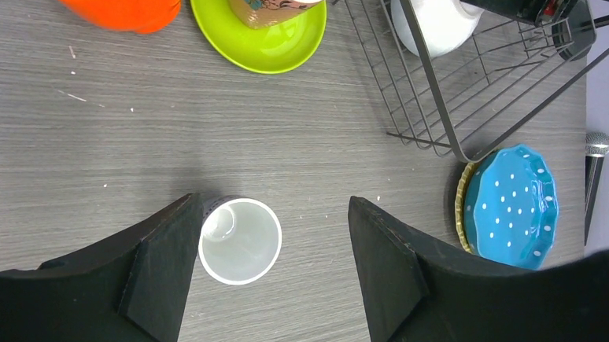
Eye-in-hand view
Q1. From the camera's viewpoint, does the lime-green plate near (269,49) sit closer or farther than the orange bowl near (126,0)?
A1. farther

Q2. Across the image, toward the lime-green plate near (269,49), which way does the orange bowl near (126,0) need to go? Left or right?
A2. right

